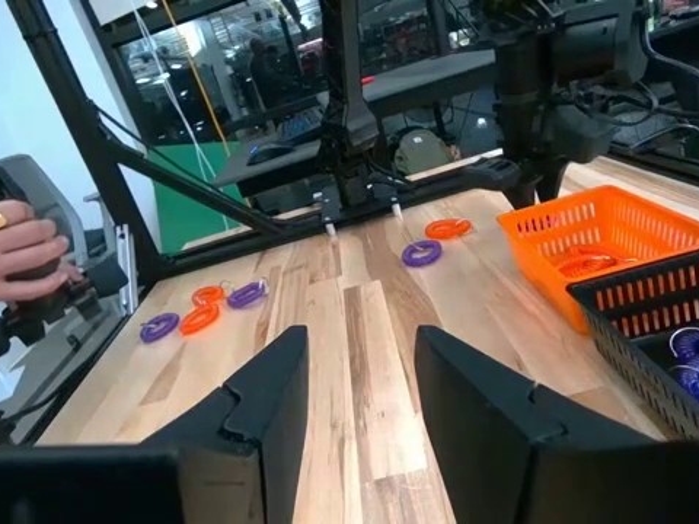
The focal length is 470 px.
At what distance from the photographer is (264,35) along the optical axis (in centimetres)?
294.4

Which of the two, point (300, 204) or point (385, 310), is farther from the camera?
point (300, 204)

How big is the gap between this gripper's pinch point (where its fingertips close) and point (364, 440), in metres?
0.24

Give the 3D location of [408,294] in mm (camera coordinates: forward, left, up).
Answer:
(492, -59, -34)

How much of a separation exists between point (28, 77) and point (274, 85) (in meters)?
1.48

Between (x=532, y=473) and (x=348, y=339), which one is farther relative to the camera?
(x=348, y=339)

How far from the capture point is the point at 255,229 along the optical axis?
30.61 inches

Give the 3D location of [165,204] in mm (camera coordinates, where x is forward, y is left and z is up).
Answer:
(2448, 972, 302)

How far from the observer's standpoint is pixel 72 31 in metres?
2.69

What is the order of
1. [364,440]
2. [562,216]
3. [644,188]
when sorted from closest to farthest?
1. [364,440]
2. [562,216]
3. [644,188]

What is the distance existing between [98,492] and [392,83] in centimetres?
133.8

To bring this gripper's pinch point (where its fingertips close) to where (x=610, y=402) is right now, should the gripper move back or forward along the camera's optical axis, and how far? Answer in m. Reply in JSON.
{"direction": "forward", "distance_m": 0.190}

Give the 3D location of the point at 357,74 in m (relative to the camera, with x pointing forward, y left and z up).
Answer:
(0.659, -0.010, 0.258)

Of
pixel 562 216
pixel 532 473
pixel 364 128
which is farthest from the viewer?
pixel 364 128

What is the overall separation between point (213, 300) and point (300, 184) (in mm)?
508

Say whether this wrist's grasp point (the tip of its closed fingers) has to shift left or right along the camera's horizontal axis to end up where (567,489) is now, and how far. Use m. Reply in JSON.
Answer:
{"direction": "right", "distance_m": 0.020}

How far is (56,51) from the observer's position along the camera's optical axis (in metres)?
0.61

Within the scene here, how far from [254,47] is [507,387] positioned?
325.7 centimetres

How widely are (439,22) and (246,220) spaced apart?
217.9 cm

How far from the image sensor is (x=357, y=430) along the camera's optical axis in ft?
1.11

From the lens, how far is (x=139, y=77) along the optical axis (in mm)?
2926

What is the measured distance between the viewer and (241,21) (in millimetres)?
2902

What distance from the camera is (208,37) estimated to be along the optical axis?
2913mm

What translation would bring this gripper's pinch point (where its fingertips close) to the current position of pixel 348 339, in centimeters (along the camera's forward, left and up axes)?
(33.9, 0.5, -5.4)

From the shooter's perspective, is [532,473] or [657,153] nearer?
[532,473]

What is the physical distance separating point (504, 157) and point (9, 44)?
3.23m

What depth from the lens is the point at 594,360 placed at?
335 millimetres
